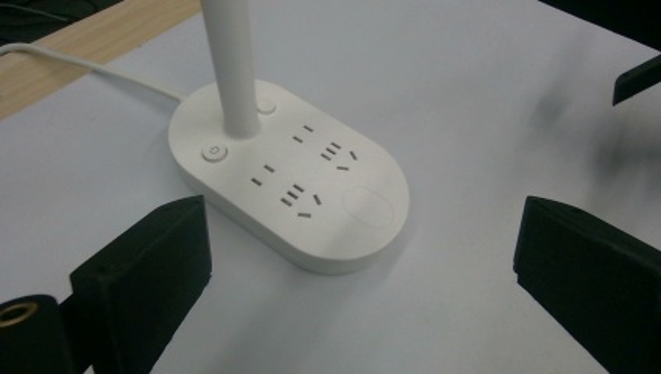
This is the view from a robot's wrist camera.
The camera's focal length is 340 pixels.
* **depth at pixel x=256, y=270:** 220 millimetres
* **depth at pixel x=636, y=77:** 256 millimetres
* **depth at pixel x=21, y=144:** 245 millimetres
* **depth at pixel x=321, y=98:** 304 millimetres
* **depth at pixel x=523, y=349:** 216 millimetres
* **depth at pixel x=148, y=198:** 236 millimetres
